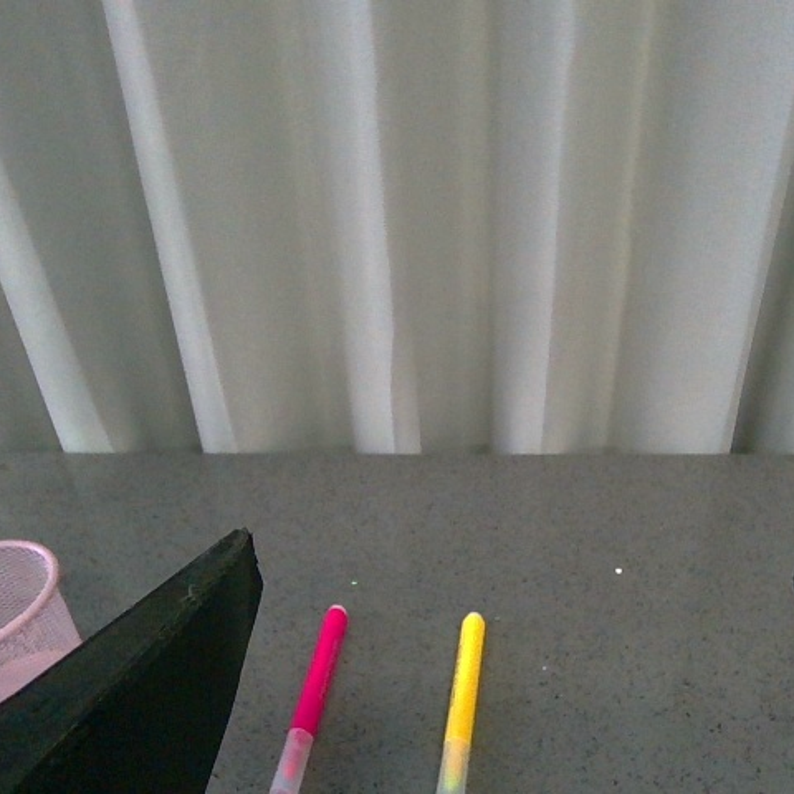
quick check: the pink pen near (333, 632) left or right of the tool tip left
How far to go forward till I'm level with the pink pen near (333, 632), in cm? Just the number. 22.7
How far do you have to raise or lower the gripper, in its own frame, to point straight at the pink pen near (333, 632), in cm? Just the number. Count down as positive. 28.1
